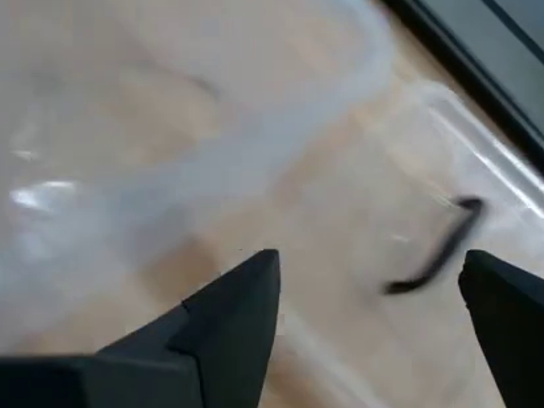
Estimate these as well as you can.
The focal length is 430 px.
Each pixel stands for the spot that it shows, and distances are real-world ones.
Compute the norm of the vector from the spot at pixel (110, 184) to the spot at pixel (248, 213). Reply in plain English.
My estimate is 86mm.
Let me know the depth of the spot at pixel (110, 184). Reply in plain English.
It's 281mm away.
Which is the closer of the two, the spot at pixel (122, 282) or the spot at pixel (534, 74)? Reply in plain English.
The spot at pixel (122, 282).
Need to know if the spot at pixel (8, 342) is further from the camera than the spot at pixel (440, 307). True or false?
false
The spot at pixel (248, 213) is how far from the camera? Reply in plain English.
Looks like 290mm.
The spot at pixel (440, 307) and the spot at pixel (122, 282): distance? Reply in plain English.
That's roughly 206mm.
Checking: how far is the spot at pixel (409, 3) from my camera right now? Reply in plain English.
Maybe 383mm.
